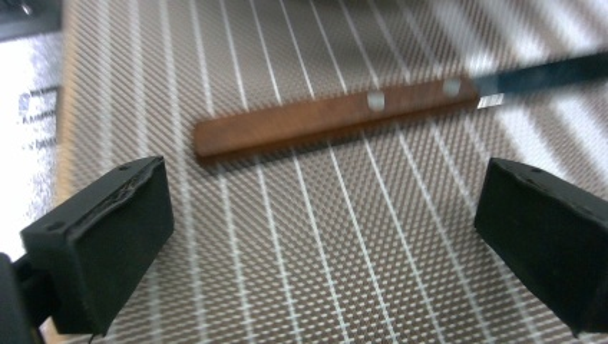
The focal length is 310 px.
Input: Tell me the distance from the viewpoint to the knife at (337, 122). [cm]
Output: 10.7 cm
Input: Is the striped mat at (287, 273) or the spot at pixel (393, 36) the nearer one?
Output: the striped mat at (287, 273)
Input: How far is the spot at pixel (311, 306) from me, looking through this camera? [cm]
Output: 8.9 cm
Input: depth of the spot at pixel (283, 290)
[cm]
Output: 9.1 cm
